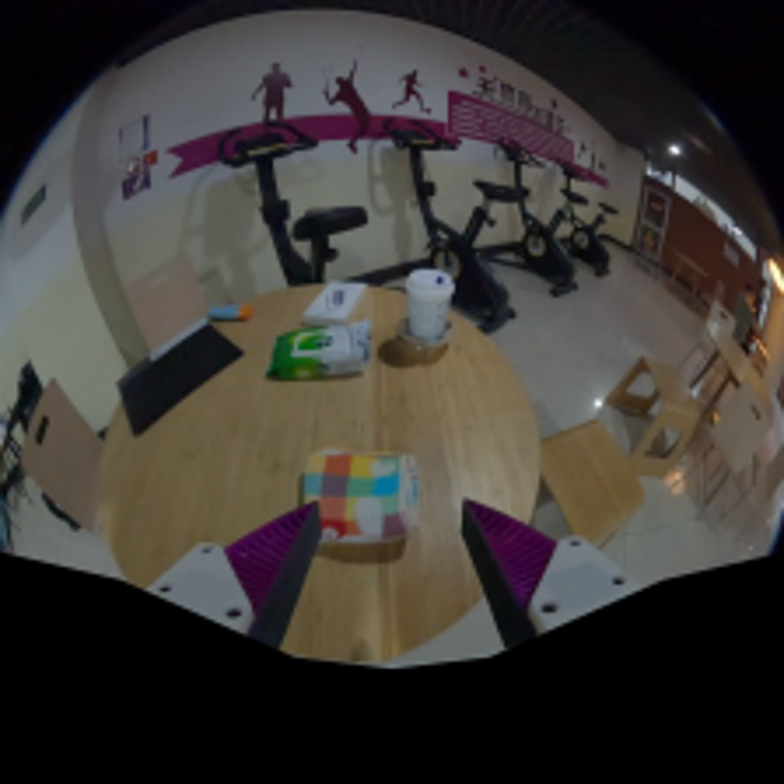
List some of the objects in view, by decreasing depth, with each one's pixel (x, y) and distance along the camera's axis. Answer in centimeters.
- black exercise bike: [582, 243], 324.3 cm
- black exercise bike: [537, 246], 269.9 cm
- black exercise bike: [477, 292], 202.1 cm
- black exercise bike: [316, 229], 99.5 cm
- wooden stool: [589, 477], 76.9 cm
- white box: [337, 302], 72.5 cm
- orange and blue tube: [239, 313], 72.4 cm
- green wet wipes pack: [316, 351], 56.6 cm
- white paper cup: [428, 295], 53.0 cm
- colorful checkered tissue pack: [362, 495], 34.7 cm

